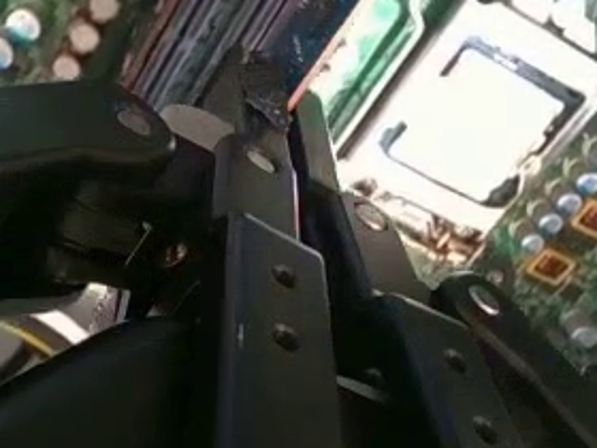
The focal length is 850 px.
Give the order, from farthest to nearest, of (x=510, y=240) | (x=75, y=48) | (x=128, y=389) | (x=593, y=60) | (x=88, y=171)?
(x=510, y=240)
(x=593, y=60)
(x=75, y=48)
(x=88, y=171)
(x=128, y=389)

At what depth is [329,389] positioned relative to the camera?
0.081 meters

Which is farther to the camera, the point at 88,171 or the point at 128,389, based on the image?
the point at 88,171

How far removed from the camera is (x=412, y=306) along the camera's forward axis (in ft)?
0.341

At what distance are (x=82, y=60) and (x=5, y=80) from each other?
2.7 cm

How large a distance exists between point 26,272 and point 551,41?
5.65 inches

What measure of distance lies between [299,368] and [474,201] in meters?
0.151

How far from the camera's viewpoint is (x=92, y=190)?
0.102 meters

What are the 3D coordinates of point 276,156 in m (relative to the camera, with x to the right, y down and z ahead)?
(-0.004, -0.010, 0.130)

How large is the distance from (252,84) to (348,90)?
0.060 meters

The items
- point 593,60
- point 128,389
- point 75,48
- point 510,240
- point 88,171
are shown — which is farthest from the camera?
point 510,240

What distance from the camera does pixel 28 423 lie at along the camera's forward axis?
0.069m

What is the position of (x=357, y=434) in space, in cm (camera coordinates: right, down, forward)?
(0.6, 2.1, 8.9)

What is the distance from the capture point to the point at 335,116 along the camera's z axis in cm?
21.2

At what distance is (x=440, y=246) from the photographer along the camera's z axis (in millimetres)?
233

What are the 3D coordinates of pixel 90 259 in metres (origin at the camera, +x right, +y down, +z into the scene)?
(-0.027, 0.005, 0.108)

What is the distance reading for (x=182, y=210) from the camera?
0.113m

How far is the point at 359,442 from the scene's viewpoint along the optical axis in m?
0.088

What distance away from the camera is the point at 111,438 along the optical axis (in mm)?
72

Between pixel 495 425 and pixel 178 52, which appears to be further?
pixel 178 52

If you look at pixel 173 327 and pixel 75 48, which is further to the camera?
pixel 75 48
